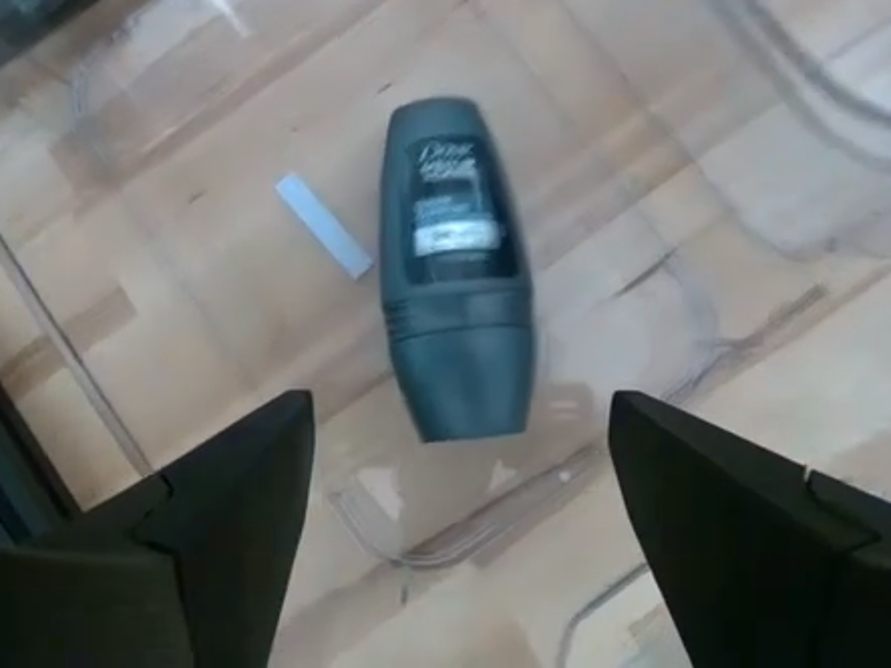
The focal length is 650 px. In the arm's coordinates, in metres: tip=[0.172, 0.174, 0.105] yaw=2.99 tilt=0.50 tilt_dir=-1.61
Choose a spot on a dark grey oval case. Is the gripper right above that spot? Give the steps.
Dark grey oval case: at (451, 264)
Where the gripper would land: (460, 418)
Gap right in the picture ≈ -0.003 m
Gap up in the picture ≈ 0.043 m
Picture right, in the arm's axes = (cos(yaw), sin(yaw)) = (cos(2.99), sin(2.99)) = (-0.989, 0.151)
Picture up, in the arm's axes = (-sin(yaw), cos(yaw)) = (-0.151, -0.989)
Move = gap right × picture right + gap up × picture up = -0.003 × (-0.989, 0.151) + 0.043 × (-0.151, -0.989) = (-0.004, -0.043) m
New position = tip + move = (0.172, 0.174) + (-0.004, -0.043) = (0.168, 0.131) m
Distance to move = √((-0.004)² + (-0.043)²) = 0.043 m
Lined up (within 0.02 m)? 0.043 ≥ 0.02, so no
